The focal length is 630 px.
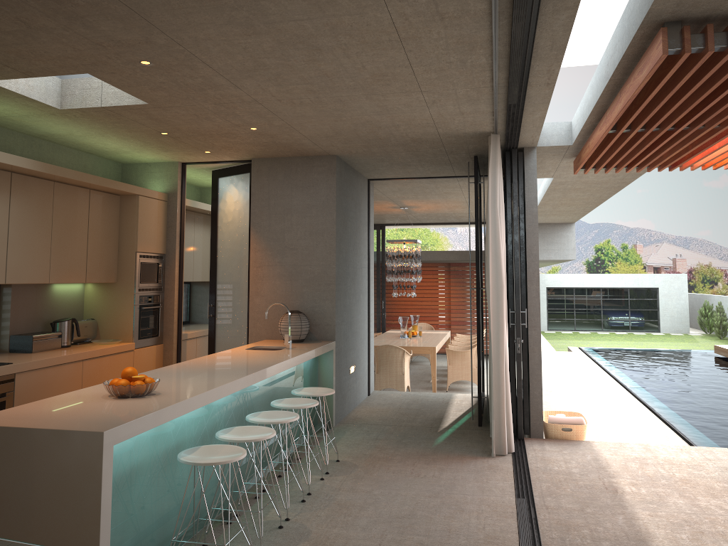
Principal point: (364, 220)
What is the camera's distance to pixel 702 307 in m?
28.4

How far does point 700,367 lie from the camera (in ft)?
43.8

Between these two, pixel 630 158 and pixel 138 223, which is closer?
pixel 630 158

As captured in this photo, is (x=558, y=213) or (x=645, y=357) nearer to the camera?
(x=558, y=213)

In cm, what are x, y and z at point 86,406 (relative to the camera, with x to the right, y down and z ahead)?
(-149, 100, 337)

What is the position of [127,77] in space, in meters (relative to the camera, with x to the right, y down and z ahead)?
(-1.62, -0.98, 4.31)

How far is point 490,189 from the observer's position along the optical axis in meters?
5.85

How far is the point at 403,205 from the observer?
12.0m

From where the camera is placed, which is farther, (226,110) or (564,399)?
(564,399)

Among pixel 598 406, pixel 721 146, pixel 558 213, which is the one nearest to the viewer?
pixel 721 146

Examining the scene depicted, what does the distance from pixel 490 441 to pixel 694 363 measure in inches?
398

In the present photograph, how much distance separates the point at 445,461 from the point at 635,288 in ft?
90.3

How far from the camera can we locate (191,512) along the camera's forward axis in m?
3.93

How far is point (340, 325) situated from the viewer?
7.07m

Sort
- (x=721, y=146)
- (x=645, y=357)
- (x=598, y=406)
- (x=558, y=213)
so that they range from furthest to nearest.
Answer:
(x=645, y=357) > (x=558, y=213) > (x=598, y=406) > (x=721, y=146)

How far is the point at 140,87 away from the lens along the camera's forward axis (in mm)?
4530

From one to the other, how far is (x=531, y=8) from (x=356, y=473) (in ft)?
12.4

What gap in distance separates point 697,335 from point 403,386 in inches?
946

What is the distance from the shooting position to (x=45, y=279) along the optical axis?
569 centimetres

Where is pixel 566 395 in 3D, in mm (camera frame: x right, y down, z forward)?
(3294, 2846, 10196)

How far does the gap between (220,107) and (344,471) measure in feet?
10.3

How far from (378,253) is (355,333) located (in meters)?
8.19

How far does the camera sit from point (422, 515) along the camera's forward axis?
4.20m
